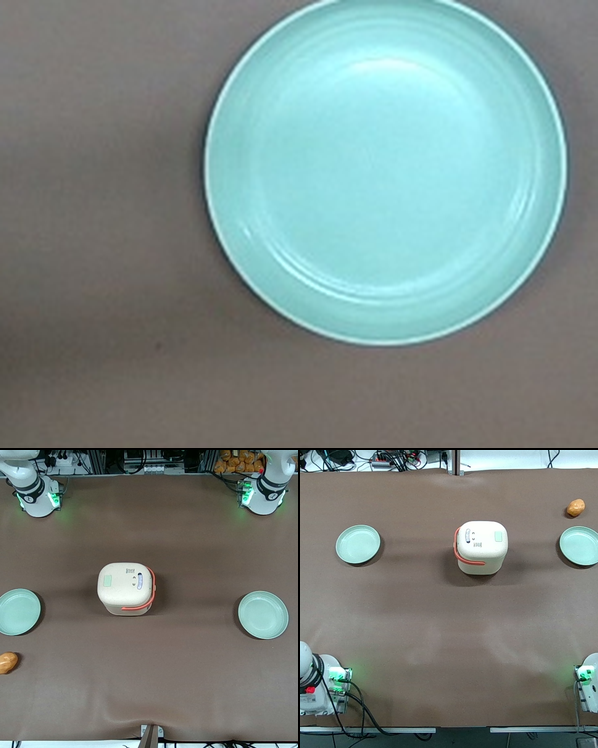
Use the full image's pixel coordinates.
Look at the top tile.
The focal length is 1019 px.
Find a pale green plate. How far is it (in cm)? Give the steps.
Location: (385, 169)
Edges: (204, 167), (567, 167)
Apparent size = 567 - 204 = 363 px
Actual size ≈ 20.1 cm
Distance from the camera = focal length * actual size / apparent size = 1019 * 20.1 / 363 = 56.4 cm
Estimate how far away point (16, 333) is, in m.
0.602
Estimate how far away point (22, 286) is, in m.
0.597
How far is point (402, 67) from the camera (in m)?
0.563
